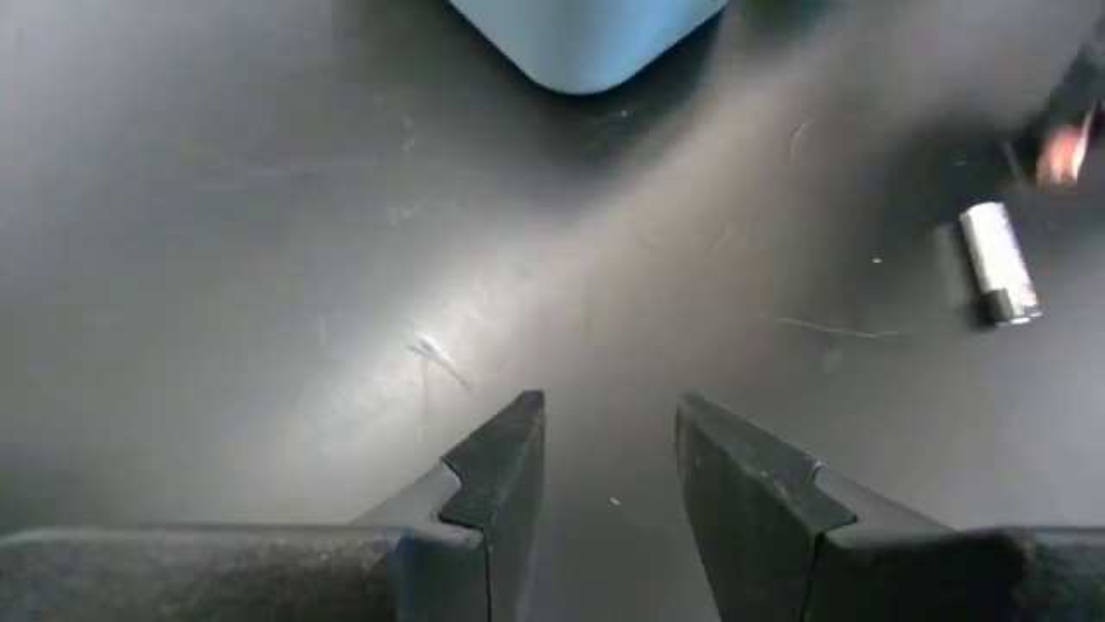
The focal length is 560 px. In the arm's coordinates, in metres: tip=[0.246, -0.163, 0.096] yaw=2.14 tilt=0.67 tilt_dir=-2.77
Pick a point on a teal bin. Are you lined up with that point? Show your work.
Teal bin: at (580, 44)
Going straight down, the gripper lands at: (545, 451)
Gap right in the picture: about 0.006 m
Gap up in the picture: about 0.140 m
Picture right, in the arm's axes = (cos(yaw), sin(yaw)) = (cos(2.14), sin(2.14)) = (-0.539, 0.842)
Picture up, in the arm's axes = (-sin(yaw), cos(yaw)) = (-0.842, -0.539)
Move = gap right * picture right + gap up * picture up = 0.006 * (-0.539, 0.842) + 0.140 * (-0.842, -0.539) = (-0.121, -0.070) m
Goal = tip + move = (0.246, -0.163) + (-0.121, -0.070) = (0.125, -0.233) m
Length of the move = sqrt((-0.121)^2 + (-0.070)^2) = 0.140 m
Lined up (within 0.02 m)? 0.140 >= 0.02, so no
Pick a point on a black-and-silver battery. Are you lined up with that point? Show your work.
Black-and-silver battery: at (1010, 303)
Going straight down, the gripper lands at: (545, 451)
Gap right in the picture: about 0.182 m
Gap up in the picture: about 0.057 m
Picture right, in the arm's axes = (cos(yaw), sin(yaw)) = (cos(2.14), sin(2.14)) = (-0.539, 0.842)
Picture up, in the arm's axes = (-sin(yaw), cos(yaw)) = (-0.842, -0.539)
Move = gap right * picture right + gap up * picture up = 0.182 * (-0.539, 0.842) + 0.057 * (-0.842, -0.539) = (-0.146, 0.123) m
Goal = tip + move = (0.246, -0.163) + (-0.146, 0.123) = (0.100, -0.040) m
Length of the move = sqrt((-0.146)^2 + 0.123^2) = 0.191 m
Lined up (within 0.02 m)? 0.191 >= 0.02, so no
